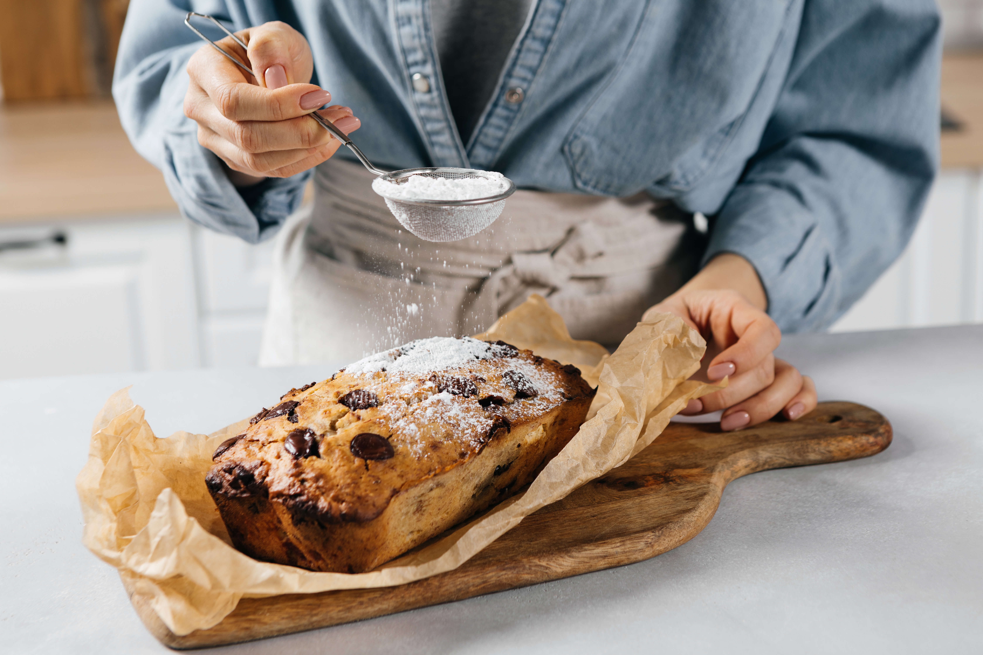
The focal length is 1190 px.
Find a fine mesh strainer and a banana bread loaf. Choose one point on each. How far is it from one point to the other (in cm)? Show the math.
Fine mesh strainer: pixel (409, 209), depth ≈ 64.8 cm
Banana bread loaf: pixel (394, 453), depth ≈ 59.0 cm
Difference across the image ≈ 12.6 cm
Depth difference = 64.8 - 59.0 = 5.8 cm
Distance = √(difference across the image² + depth difference²) = √(12.6² + 5.8²) = 13.9 cm
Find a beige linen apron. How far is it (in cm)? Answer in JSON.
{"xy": [464, 278], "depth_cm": 87.5}
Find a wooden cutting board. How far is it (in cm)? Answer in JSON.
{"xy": [582, 521], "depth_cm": 60.7}
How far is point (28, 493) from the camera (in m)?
0.656
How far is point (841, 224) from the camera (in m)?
0.915
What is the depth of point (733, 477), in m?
0.660
